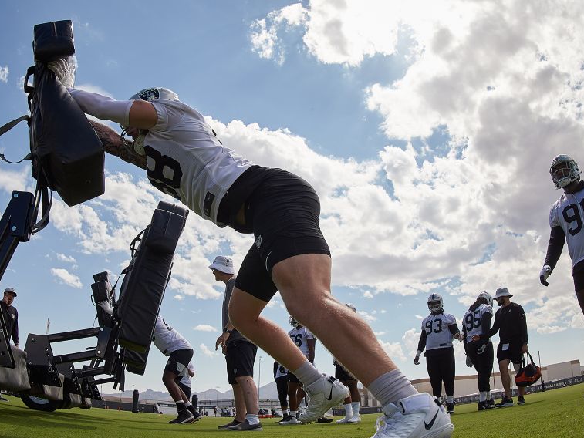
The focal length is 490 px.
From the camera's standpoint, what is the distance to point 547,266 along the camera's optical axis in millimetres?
6204

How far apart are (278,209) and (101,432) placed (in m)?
2.37

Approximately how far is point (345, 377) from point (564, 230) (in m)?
5.24

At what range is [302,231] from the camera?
2.21 m

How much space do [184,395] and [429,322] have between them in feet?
16.8

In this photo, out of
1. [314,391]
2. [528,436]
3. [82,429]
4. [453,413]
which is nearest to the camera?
[528,436]

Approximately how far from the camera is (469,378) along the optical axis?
67910 millimetres

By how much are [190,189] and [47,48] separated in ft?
3.57

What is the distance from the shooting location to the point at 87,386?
5903 millimetres

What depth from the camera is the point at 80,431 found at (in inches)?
130

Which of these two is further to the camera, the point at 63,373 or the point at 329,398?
the point at 63,373

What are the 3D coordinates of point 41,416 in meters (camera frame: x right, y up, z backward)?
(-2.38, -1.87, -4.39)

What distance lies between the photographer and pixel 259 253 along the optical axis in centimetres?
233

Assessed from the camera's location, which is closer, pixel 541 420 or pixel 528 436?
pixel 528 436

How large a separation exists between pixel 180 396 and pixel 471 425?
5.63 meters

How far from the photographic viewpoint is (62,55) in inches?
100

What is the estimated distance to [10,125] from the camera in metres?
2.71

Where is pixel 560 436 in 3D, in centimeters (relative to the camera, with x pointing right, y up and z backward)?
(108, -89, -218)

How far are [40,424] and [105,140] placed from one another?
2137 millimetres

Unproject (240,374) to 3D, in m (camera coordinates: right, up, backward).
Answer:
(-0.72, -2.09, -6.57)

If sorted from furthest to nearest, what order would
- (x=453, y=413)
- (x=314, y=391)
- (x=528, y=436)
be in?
(x=453, y=413)
(x=314, y=391)
(x=528, y=436)

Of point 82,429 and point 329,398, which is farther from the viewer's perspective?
point 82,429

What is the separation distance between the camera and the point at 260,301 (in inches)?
113
